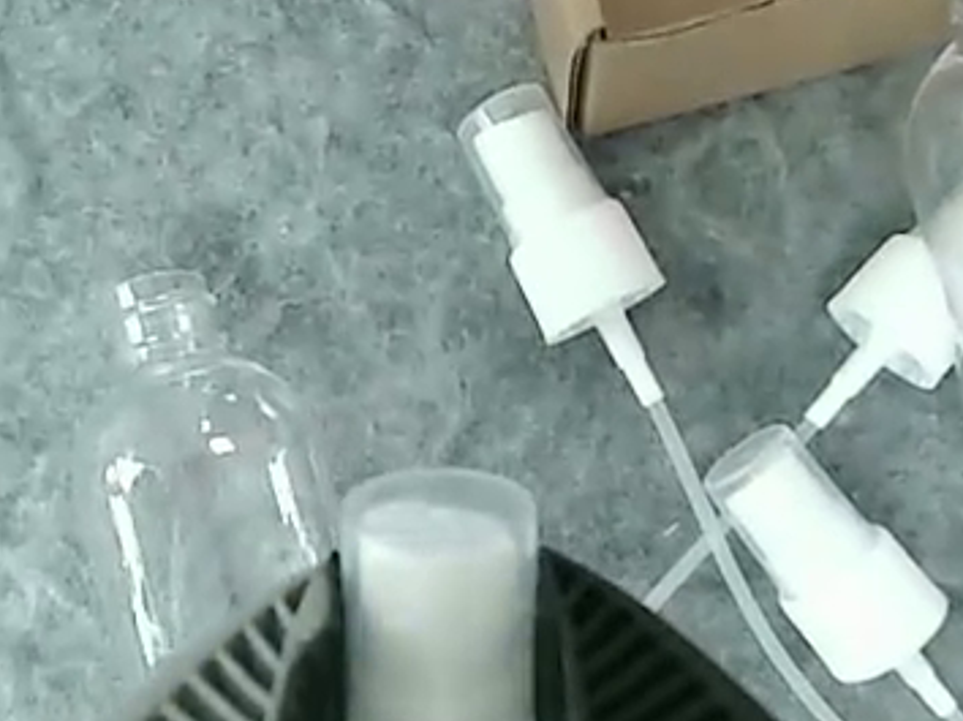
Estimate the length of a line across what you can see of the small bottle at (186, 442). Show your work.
Actual span ≈ 4.2 cm
Endpoints: (85, 506), (283, 382)
Apparent span = sqrt((283 - 85)^2 + (506 - 382)^2) = 234 px
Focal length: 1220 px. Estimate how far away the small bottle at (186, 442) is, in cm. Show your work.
Depth = focal length * actual span / apparent span = 1220 * 4.2 / 234 = 21.9 cm
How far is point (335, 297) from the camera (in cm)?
22.1
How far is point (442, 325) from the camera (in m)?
0.22
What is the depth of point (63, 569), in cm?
22.2
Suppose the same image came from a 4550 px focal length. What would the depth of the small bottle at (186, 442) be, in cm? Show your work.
Depth = focal length * actual span / apparent span = 4550 * 4.2 / 234 = 81.7 cm
